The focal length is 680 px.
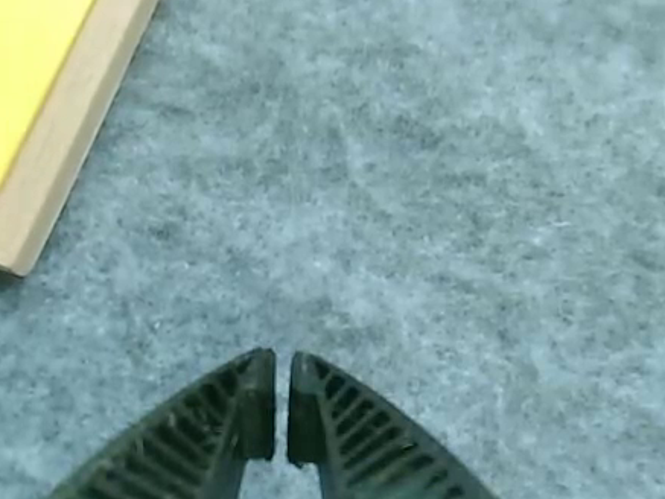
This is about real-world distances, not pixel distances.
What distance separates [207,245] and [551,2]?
101 millimetres

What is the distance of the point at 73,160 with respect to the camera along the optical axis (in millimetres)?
149

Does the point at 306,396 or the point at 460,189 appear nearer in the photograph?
the point at 306,396

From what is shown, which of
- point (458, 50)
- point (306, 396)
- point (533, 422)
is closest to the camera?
point (306, 396)

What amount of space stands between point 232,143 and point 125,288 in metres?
0.040

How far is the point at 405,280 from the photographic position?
0.150 m

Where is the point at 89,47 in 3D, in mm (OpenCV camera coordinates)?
(-55, -45, 153)

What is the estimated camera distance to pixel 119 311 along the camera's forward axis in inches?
5.78

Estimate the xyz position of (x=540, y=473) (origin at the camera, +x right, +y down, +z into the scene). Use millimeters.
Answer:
(42, 45, 140)

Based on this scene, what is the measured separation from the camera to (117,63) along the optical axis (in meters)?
0.156

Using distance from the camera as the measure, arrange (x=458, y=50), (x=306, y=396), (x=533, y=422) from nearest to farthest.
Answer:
(x=306, y=396) → (x=533, y=422) → (x=458, y=50)

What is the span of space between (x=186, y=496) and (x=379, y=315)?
68 millimetres

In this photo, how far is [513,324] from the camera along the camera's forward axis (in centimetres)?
14.7

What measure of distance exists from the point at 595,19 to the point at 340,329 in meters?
0.097

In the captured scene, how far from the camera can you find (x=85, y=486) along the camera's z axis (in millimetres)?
90

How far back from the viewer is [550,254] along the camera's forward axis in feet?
0.493

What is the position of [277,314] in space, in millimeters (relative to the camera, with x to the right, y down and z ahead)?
(-12, 14, 147)

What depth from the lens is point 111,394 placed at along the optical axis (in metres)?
0.142

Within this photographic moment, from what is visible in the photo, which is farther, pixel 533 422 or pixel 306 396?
pixel 533 422

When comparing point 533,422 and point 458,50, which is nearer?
point 533,422

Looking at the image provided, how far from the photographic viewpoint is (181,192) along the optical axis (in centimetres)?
15.4

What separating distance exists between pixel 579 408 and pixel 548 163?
0.053 m

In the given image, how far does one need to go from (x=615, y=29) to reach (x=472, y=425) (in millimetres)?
99
